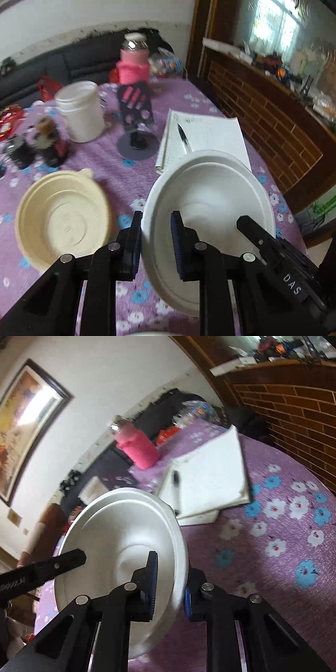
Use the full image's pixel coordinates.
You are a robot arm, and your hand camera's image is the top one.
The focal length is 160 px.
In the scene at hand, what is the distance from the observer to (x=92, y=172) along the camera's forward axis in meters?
0.255

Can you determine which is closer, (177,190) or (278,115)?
(177,190)

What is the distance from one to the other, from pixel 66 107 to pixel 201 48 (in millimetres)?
1413

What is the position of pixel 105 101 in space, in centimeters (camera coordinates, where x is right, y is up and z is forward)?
(-16.8, 18.5, 38.9)

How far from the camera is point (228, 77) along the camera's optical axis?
0.868 metres

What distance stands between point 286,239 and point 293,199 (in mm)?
726

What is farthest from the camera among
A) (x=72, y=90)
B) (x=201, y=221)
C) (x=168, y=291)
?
(x=72, y=90)

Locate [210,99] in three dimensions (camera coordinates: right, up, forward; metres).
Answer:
(0.300, 0.478, 1.015)

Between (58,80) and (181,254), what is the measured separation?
134.4 cm

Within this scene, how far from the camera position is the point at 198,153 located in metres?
0.143

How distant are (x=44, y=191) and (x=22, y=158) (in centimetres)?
13.3

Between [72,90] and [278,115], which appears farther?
[278,115]

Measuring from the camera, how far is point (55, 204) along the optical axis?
203mm

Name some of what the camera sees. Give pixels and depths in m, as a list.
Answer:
- white bowl (209, 196): 0.170 m
- cream bowl (62, 217): 0.199 m
- notepad (209, 134): 0.333 m
- wooden counter (274, 116): 0.668 m
- purple flowered table (111, 176): 0.256 m
- black phone stand (137, 124): 0.262 m

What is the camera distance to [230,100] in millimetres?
934

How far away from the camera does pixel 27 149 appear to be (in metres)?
0.234

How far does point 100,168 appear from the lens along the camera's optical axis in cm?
26.2

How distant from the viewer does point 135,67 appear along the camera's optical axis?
12.52 inches
